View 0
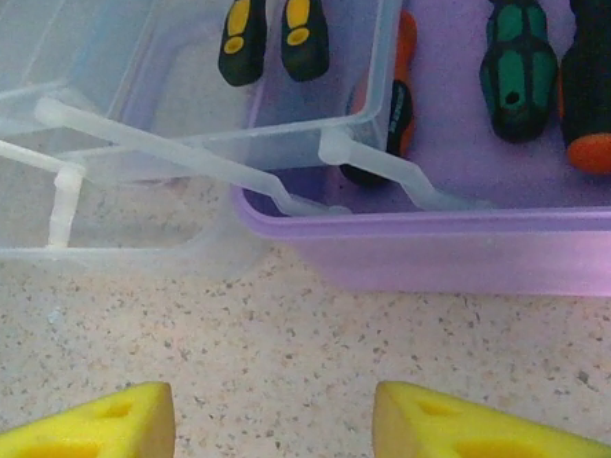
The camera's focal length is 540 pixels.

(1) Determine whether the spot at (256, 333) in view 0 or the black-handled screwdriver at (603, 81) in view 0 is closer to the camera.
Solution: the black-handled screwdriver at (603, 81) in view 0
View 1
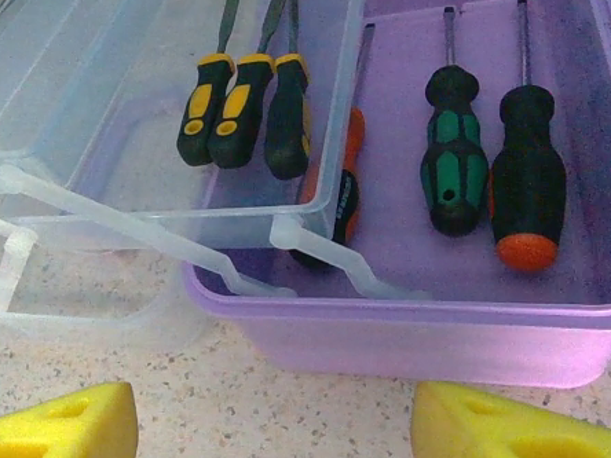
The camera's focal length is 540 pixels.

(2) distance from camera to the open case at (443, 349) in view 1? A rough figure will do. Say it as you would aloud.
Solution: one hundred eighty-seven millimetres
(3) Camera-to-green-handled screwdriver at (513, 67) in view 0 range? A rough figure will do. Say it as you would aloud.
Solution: two hundred twenty-two millimetres
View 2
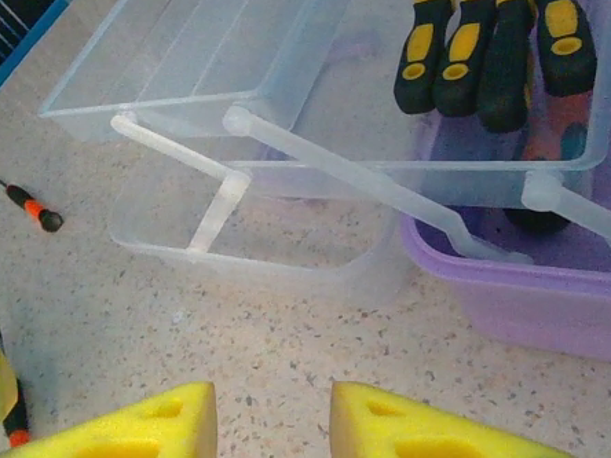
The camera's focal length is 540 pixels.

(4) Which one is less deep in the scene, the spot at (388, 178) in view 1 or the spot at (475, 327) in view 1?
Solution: the spot at (475, 327) in view 1
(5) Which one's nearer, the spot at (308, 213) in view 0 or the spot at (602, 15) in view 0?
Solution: the spot at (308, 213) in view 0
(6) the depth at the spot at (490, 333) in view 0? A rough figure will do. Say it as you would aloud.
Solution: two hundred eight millimetres
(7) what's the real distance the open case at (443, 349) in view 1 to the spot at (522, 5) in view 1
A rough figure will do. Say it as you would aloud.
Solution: two hundred forty-two millimetres
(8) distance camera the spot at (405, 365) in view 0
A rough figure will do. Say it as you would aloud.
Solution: two hundred thirteen millimetres
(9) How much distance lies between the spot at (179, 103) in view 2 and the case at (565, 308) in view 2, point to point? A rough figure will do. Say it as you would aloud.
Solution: one hundred thirty-seven millimetres
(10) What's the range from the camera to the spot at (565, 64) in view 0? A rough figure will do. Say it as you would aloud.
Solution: two hundred twenty-one millimetres
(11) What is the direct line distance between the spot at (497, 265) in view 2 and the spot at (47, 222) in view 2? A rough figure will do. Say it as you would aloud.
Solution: three hundred forty-two millimetres
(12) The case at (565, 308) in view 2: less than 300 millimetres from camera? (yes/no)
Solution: yes
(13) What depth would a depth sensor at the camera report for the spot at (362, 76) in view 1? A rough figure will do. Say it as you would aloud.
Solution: three hundred thirty-seven millimetres
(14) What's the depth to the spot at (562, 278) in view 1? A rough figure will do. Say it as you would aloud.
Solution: two hundred thirty millimetres
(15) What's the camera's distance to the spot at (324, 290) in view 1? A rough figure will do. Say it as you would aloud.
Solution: two hundred fifty-three millimetres
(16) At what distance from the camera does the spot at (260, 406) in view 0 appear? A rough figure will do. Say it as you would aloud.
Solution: two hundred twenty-six millimetres
